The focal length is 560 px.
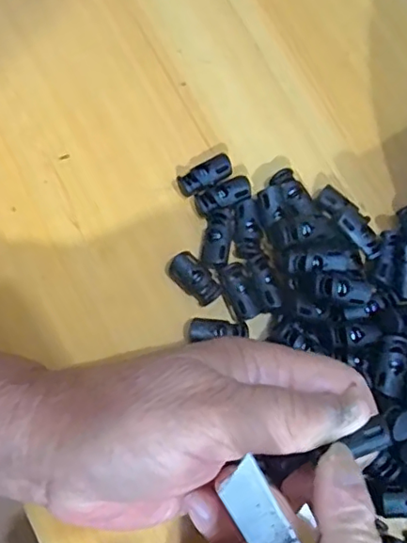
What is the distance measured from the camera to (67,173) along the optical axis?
0.282m

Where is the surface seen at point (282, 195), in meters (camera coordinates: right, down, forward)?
(0.038, -0.037, 0.277)

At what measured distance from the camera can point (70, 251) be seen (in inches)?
10.64

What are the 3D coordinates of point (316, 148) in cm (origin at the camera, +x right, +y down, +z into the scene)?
(5.7, -6.3, 29.5)

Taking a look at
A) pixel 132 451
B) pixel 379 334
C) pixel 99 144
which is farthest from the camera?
pixel 99 144

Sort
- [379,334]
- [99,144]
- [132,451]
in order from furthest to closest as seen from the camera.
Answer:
[99,144] → [379,334] → [132,451]

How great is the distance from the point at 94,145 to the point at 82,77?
38 mm

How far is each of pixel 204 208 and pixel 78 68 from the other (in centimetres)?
10.1

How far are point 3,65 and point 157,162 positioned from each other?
0.321 ft

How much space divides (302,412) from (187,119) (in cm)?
17.1

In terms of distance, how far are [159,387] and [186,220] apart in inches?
4.62

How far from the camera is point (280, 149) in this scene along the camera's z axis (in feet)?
0.962

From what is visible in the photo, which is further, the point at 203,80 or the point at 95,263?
the point at 203,80

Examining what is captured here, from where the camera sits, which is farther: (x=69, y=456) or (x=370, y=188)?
(x=370, y=188)

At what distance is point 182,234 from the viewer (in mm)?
277

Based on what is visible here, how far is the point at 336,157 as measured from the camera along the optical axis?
295 millimetres

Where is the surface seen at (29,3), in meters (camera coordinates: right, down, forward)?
(-0.094, -0.144, 0.304)

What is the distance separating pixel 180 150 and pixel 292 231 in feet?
0.239

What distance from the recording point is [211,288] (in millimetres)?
264

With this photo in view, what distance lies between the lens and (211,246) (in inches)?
10.59

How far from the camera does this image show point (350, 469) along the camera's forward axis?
176mm

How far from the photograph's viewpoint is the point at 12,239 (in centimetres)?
26.8

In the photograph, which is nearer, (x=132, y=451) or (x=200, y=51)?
(x=132, y=451)
